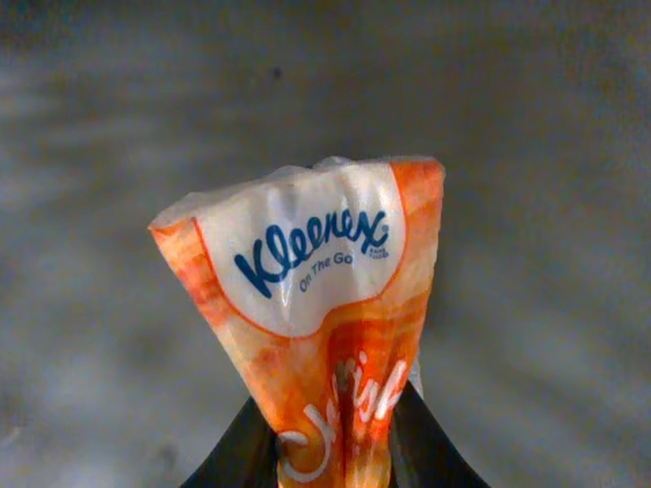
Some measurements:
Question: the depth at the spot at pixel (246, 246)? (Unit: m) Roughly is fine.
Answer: Around 0.07 metres

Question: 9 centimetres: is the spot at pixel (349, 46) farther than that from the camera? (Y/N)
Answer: Y

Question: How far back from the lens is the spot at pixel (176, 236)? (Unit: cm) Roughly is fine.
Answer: Around 7 centimetres

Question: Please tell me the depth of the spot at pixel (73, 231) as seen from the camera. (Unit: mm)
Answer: Around 110 millimetres

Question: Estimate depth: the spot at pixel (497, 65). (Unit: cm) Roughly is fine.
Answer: Around 12 centimetres

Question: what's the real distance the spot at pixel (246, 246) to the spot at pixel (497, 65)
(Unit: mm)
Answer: Around 90 millimetres

